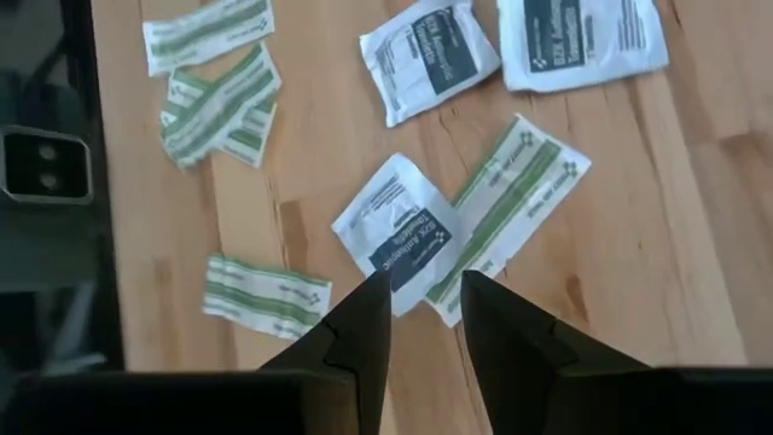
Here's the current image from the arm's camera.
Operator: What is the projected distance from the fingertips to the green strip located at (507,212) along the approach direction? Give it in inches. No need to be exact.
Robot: 2 in
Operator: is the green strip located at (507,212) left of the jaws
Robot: no
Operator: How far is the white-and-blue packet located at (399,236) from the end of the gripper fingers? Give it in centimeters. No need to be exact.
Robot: 6 cm
